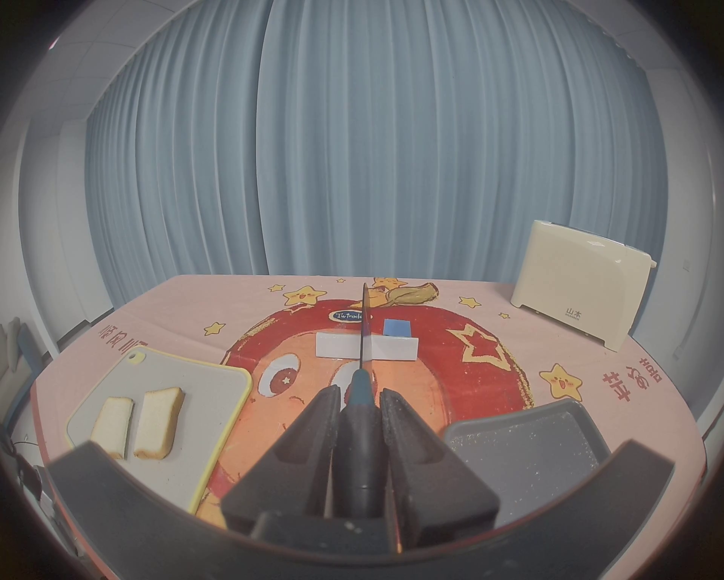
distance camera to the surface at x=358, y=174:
77.1 cm
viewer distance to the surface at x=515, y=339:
22.9 cm
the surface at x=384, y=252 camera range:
90.5 cm
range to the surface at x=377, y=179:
78.1 cm
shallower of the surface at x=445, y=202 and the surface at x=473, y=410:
The surface at x=473, y=410
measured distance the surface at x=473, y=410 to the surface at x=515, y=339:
14.5 cm
